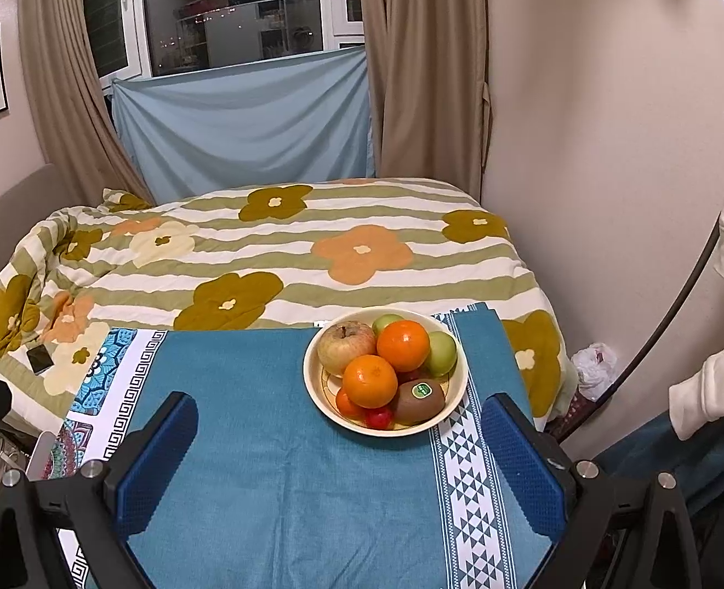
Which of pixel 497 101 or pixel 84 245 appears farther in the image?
pixel 497 101

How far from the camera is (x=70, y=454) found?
29.1cm

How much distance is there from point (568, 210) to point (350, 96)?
1086 mm

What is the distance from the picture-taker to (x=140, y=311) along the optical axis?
0.807 metres

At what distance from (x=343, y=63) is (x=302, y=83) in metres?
0.211

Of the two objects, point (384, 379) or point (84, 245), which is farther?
point (84, 245)

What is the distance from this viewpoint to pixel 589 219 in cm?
79.7

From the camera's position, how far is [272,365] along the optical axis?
0.443m

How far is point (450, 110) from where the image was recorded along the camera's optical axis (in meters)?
1.338

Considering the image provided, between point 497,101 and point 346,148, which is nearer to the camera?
point 497,101

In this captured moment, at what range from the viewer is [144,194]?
1469 mm

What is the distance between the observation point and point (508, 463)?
8.9cm

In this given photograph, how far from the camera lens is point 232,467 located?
32.3cm

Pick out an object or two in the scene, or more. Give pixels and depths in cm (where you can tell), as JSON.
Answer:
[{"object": "kiwi", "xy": [419, 400], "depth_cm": 35.0}, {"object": "cream bowl", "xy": [452, 401], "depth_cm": 35.4}, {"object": "blue tablecloth", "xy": [282, 464], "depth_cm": 33.0}, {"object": "phone", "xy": [39, 358]}, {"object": "flowered quilt", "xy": [282, 256], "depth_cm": 96.5}, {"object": "apple", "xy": [346, 346], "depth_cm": 37.9}]

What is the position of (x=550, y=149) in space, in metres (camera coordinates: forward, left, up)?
(0.917, -0.636, 0.481)

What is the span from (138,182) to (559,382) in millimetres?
1961

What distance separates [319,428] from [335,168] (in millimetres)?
1484

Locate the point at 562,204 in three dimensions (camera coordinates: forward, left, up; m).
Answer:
(0.922, -0.652, 0.290)
